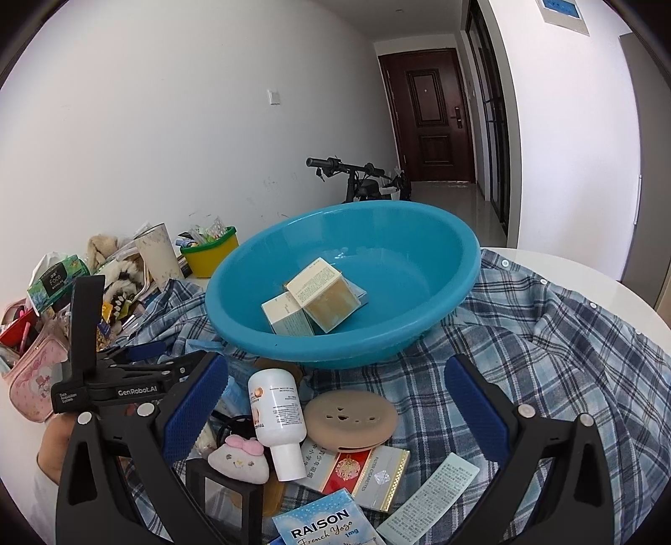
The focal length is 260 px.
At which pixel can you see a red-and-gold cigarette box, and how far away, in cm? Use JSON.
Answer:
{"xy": [357, 474], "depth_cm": 15.4}

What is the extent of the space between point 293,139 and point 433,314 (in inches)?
57.45

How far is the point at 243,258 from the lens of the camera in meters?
0.383

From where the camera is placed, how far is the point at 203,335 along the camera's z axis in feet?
1.146

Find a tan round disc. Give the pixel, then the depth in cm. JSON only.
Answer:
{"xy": [350, 419], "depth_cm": 18.8}

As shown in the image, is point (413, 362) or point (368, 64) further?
point (368, 64)

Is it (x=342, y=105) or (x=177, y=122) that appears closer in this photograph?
(x=177, y=122)

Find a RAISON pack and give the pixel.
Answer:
(323,524)

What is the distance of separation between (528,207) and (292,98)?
4.994 ft

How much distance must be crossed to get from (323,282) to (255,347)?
4.77 inches

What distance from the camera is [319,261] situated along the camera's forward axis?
12.68 inches

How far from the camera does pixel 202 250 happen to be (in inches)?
20.17

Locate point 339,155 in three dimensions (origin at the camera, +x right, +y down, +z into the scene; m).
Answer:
(0.046, -0.989, 1.866)

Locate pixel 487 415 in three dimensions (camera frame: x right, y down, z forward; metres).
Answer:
(0.052, 0.045, 0.067)

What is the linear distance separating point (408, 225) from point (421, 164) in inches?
151.60

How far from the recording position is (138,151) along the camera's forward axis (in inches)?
22.51

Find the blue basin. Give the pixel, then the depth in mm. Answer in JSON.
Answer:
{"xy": [402, 286], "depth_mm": 369}

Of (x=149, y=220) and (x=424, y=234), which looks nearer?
(x=424, y=234)

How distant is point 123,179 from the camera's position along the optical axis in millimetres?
548

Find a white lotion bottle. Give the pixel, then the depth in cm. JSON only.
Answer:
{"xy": [277, 411], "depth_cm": 16.7}

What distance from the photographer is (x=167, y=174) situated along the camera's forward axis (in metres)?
0.700

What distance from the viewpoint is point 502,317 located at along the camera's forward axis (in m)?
0.279
